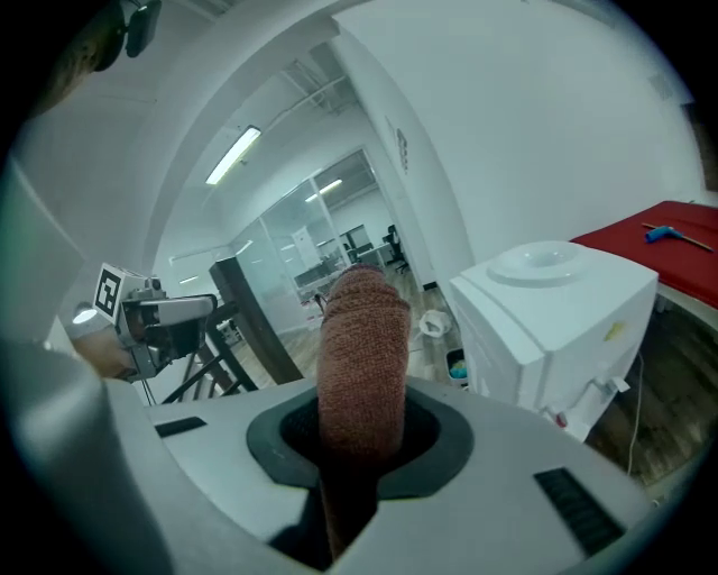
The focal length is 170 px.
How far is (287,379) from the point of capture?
3.450 feet

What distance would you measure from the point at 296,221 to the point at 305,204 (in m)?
0.323

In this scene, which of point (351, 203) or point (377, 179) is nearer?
point (377, 179)

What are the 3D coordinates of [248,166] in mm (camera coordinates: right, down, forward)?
(-1850, -1999, 2100)

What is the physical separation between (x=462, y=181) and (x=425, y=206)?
2.064 feet

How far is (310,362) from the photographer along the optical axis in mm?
1929

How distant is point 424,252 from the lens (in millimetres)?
2266

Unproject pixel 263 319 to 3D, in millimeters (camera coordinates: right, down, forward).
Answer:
(-652, 199, 1017)

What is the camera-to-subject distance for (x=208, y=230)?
2643 mm

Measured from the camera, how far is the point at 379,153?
1.958 m

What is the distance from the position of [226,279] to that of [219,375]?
160.6cm

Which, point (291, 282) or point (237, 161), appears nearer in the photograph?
point (237, 161)

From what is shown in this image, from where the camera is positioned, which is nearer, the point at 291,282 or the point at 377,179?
the point at 377,179

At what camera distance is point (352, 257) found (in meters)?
3.597

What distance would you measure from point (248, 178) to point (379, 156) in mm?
2322

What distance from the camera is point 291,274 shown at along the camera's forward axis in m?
2.993

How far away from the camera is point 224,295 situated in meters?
0.876
